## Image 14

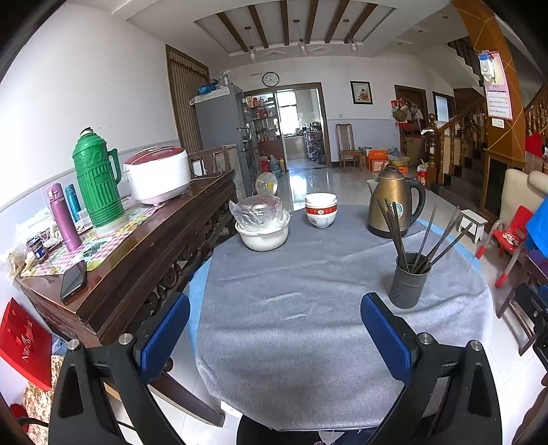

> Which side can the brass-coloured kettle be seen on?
Right
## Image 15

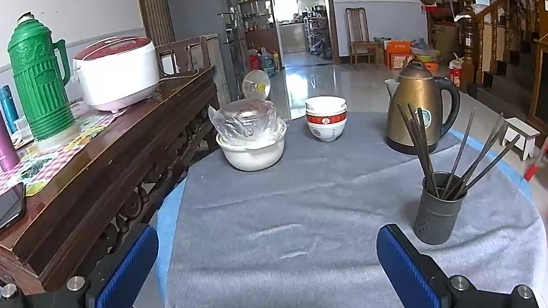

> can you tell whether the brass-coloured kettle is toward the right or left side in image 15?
Right
